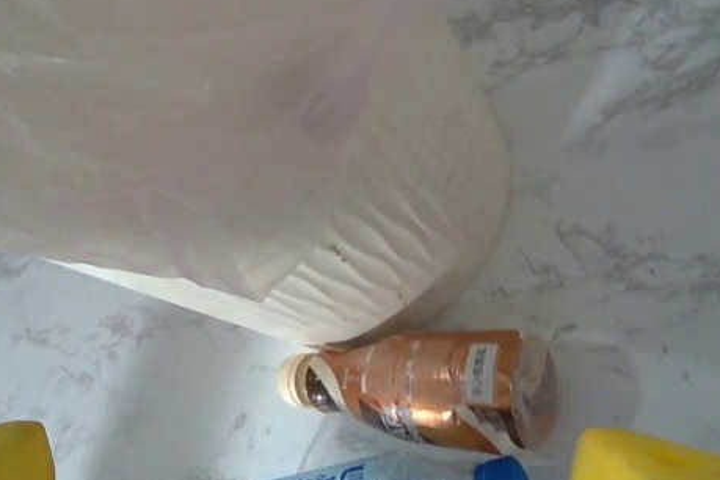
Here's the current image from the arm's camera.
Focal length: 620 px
At a constant speed, which of the thin plastic liner or the copper-brown bottle at column 474, row 388 would the camera reach sooner if heading straight for it?
A) the copper-brown bottle
B) the thin plastic liner
B) the thin plastic liner
Which side of the copper-brown bottle at column 474, row 388 would I tap, left or right as seen in the image, to move it closer to the thin plastic liner?
A) left
B) right
B) right
Suppose a caption reads 'the copper-brown bottle at column 474, row 388 appears on the right side of the thin plastic liner'. Is the caption correct?
A) yes
B) no
A) yes
If the picture were flipped upside down, would the thin plastic liner be above the copper-brown bottle at column 474, row 388?
A) yes
B) no
B) no
With y growing downward, would a filter keeping objects whose y is smaller than the y of the thin plastic liner keep the copper-brown bottle at column 474, row 388?
A) no
B) yes
A) no
